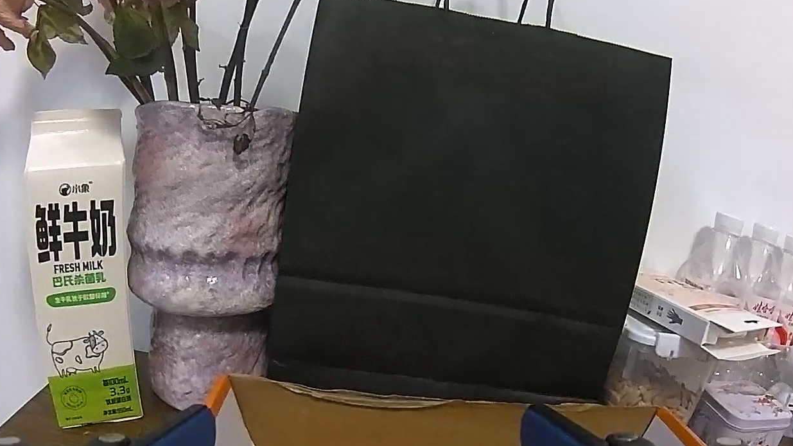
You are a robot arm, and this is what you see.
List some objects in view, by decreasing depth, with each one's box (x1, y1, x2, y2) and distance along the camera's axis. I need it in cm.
1. clear plastic bottle: [677, 213, 744, 290]; 40.0 cm
2. clear plastic bottle: [744, 222, 783, 320]; 39.4 cm
3. clear plastic container: [604, 315, 738, 424]; 33.5 cm
4. gray ceramic vase: [128, 102, 295, 408]; 30.3 cm
5. cardboard box: [630, 272, 778, 348]; 29.3 cm
6. milk carton: [26, 110, 142, 427]; 27.2 cm

